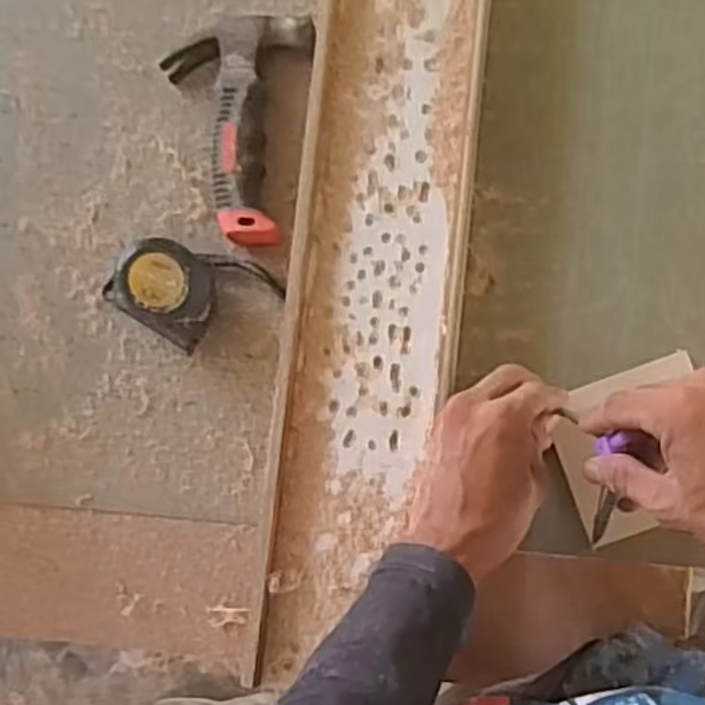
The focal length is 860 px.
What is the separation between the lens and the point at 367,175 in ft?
1.957

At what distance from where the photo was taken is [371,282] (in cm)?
58.0

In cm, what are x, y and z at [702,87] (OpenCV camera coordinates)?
(23.6, -17.3, 58.2)

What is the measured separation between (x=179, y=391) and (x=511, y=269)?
240 millimetres

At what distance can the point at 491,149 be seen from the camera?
2.002 feet

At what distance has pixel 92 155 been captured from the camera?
25.65 inches

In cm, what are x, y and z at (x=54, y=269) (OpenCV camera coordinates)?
(-20.3, -5.1, 63.6)

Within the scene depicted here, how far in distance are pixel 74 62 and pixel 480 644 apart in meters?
0.494

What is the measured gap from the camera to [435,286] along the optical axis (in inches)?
22.60

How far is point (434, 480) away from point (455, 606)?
7.2cm

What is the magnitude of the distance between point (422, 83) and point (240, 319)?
0.654 ft

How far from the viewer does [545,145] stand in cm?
60.2

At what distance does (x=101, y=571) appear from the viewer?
58.4 centimetres

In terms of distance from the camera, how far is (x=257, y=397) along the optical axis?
1.950ft

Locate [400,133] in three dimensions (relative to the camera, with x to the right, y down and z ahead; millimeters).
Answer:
(36, -141, 599)

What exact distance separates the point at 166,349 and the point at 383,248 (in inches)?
6.51

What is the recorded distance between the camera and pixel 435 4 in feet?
2.018
